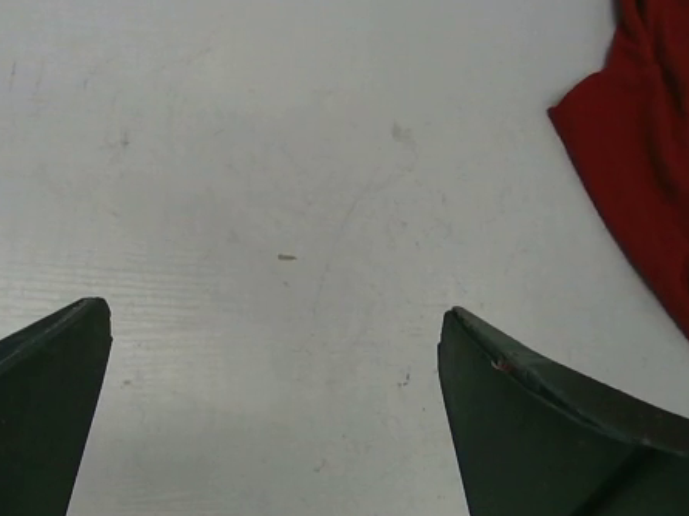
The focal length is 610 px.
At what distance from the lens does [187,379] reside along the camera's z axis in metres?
0.350

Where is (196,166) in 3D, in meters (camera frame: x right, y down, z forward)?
(-0.093, -0.058, 0.377)

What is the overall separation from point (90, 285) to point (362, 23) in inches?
10.61

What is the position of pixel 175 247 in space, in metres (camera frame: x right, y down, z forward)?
(-0.103, -0.006, 0.362)

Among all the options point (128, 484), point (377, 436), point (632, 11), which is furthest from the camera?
point (632, 11)

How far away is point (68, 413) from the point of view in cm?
12.1

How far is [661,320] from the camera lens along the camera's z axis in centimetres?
49.9

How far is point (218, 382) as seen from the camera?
356 mm

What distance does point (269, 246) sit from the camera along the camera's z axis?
1.263 feet

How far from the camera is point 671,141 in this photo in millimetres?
540

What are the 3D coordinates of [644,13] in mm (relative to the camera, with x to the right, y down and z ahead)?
(265, -217, 554)

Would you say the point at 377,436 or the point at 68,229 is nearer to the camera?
the point at 68,229

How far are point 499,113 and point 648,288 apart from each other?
0.599ft

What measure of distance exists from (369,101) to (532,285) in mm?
179

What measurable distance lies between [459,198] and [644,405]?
1.197 feet

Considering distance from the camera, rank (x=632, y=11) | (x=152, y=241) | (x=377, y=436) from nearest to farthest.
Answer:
(x=152, y=241) → (x=377, y=436) → (x=632, y=11)

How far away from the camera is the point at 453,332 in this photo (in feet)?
0.455

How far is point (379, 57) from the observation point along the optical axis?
447 millimetres

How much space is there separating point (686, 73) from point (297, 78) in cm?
37.4

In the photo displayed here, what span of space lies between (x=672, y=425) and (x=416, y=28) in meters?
0.431

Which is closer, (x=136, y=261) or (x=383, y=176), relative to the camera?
(x=136, y=261)

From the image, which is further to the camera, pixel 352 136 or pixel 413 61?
pixel 413 61

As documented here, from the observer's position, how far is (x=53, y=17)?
1.183ft
